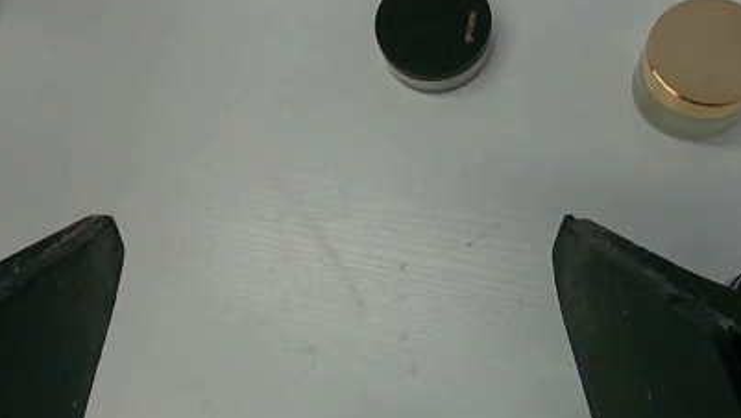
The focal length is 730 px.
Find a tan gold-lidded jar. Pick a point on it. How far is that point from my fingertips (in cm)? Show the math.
Where the fingertips would meet: pixel (331, 232), depth ≈ 14.9 cm
Tan gold-lidded jar: pixel (710, 58), depth ≈ 32.5 cm
Forward = object depth - fingertip depth = 32.5 - 14.9 = 17.6 cm
Right of the fingertips ≈ 17.0 cm
Down from the fingertips ≈ -5.3 cm
Total distance = √(forward² + right² + down²) = √(17.6² + 17.0² + (-5.3)²) = 25.0 cm
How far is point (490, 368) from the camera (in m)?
0.346
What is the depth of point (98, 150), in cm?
43.2
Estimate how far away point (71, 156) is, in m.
0.435
